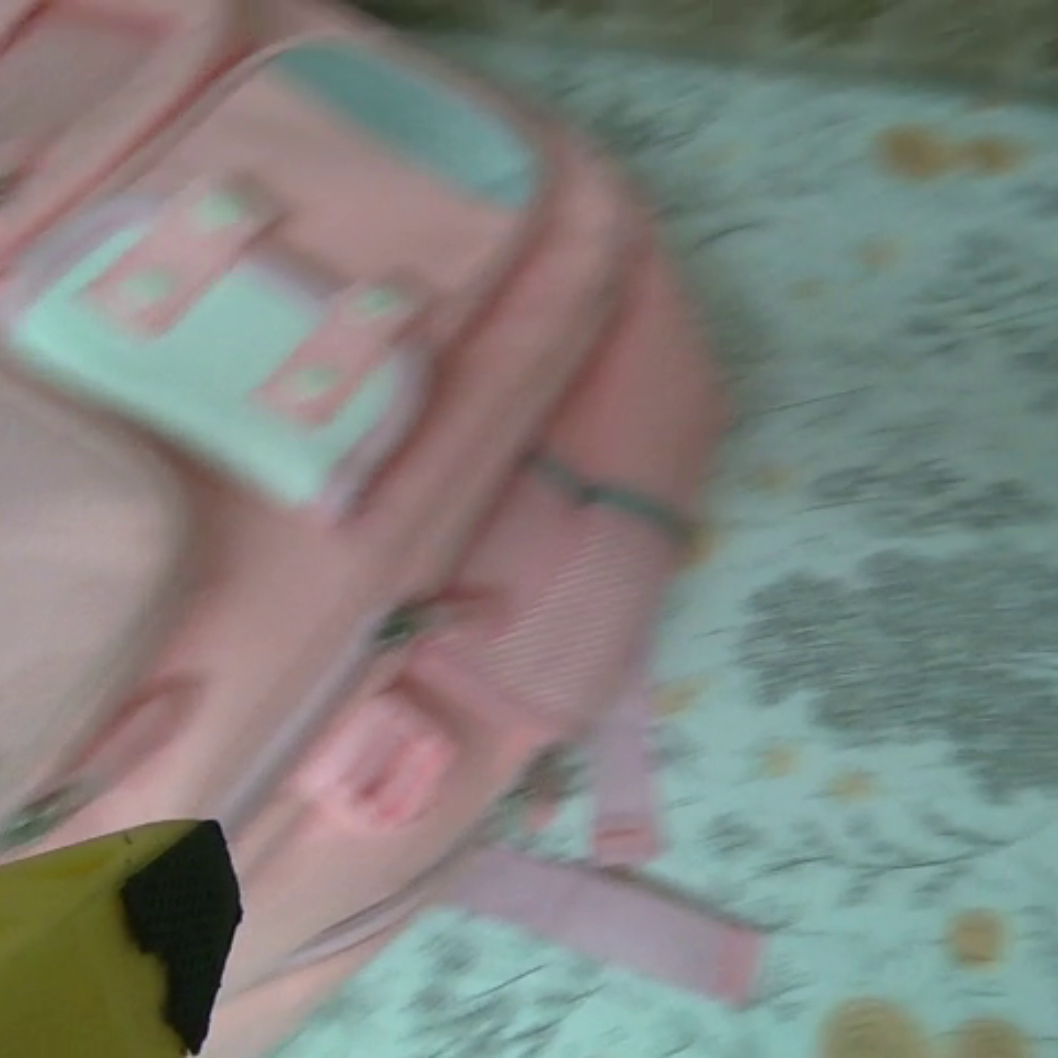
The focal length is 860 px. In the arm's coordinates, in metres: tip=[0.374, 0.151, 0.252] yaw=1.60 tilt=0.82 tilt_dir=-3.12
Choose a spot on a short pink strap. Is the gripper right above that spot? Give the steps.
Short pink strap: at (611, 920)
Where the gripper would land: (649, 871)
Error right in the picture ≈ -0.013 m
Error up in the picture ≈ -0.016 m
Picture right, in the arm's axes = (cos(yaw), sin(yaw)) = (cos(1.60), sin(1.60)) = (-0.029, 1.000)
Picture up, in the arm's axes = (-sin(yaw), cos(yaw)) = (-1.000, -0.029)
Move = error right × picture right + error up × picture up = -0.013 × (-0.029, 1.000) + (-0.016) × (-1.000, -0.029) = (0.016, -0.013) m
Target = tip + move = (0.374, 0.151) + (0.016, -0.013) = (0.390, 0.138) m
Distance to move = √(0.016² + (-0.013)²) = 0.021 m
Lined up (within 0.02 m)? 0.021 ≥ 0.02, so no
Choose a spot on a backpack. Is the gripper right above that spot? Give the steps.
Backpack: at (327, 397)
Where the gripper would land: (649, 871)
Error right in the picture ≈ -0.091 m
Error up in the picture ≈ 0.130 m
Picture right, in the arm's axes = (cos(yaw), sin(yaw)) = (cos(1.60), sin(1.60)) = (-0.029, 1.000)
Picture up, in the arm's axes = (-sin(yaw), cos(yaw)) = (-1.000, -0.029)
Move = error right × picture right + error up × picture up = -0.091 × (-0.029, 1.000) + 0.130 × (-1.000, -0.029) = (-0.127, -0.095) m
Target = tip + move = (0.374, 0.151) + (-0.127, -0.095) = (0.247, 0.056) m
Distance to move = √((-0.127)² + (-0.095)²) = 0.159 m
Lined up (within 0.02 m)? 0.159 ≥ 0.02, so no
